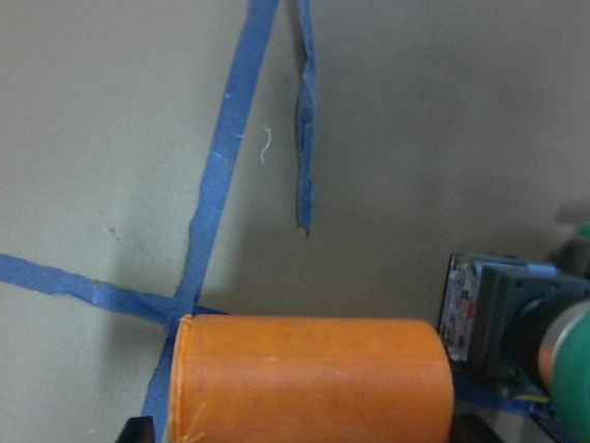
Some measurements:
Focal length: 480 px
If the image is cropped to the columns between its right edge and the plain orange cylinder near 309,388's center, is the green button near 571,364's center inside the crop?
a) no
b) yes
Answer: b
Would the test x < width / 2 evaluate to true for the green button near 571,364?
a) no
b) yes
Answer: a
